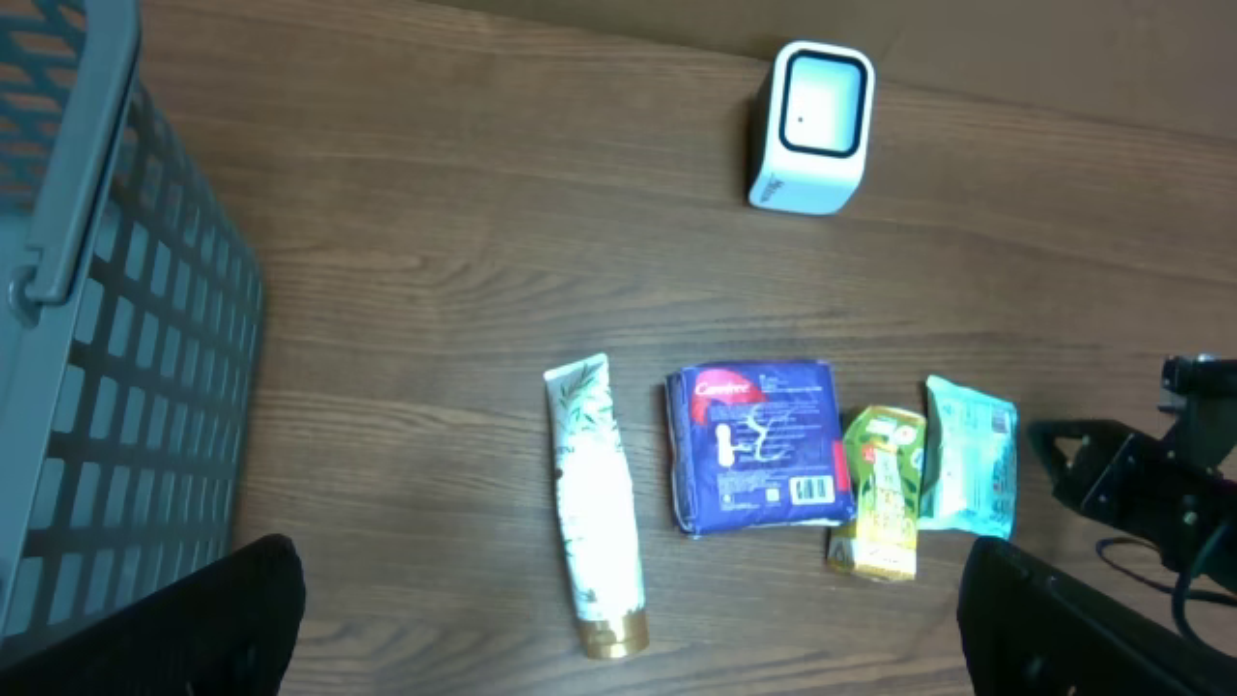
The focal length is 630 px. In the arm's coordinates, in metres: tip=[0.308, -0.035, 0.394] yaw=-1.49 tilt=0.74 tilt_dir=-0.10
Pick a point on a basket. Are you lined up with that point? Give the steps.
Basket: pixel (130, 312)
Going straight down, the gripper lands at: (529, 531)
Gap right in the image ≈ -0.193 m
Gap up in the image ≈ 0.097 m
Image right, in the arm's axes = (cos(yaw), sin(yaw)) = (cos(-1.49), sin(-1.49)) = (0.081, -0.997)
Image up, in the arm's axes = (-sin(yaw), cos(yaw)) = (0.997, 0.081)
Move = gap right × image right + gap up × image up = -0.193 × (0.081, -0.997) + 0.097 × (0.997, 0.081) = (0.081, 0.200) m
New position = tip + move = (0.308, -0.035) + (0.081, 0.200) = (0.389, 0.165) m
Length of the move = √(0.081² + 0.200²) = 0.216 m
Lined up (within 0.02 m)? 0.216 ≥ 0.02, so no
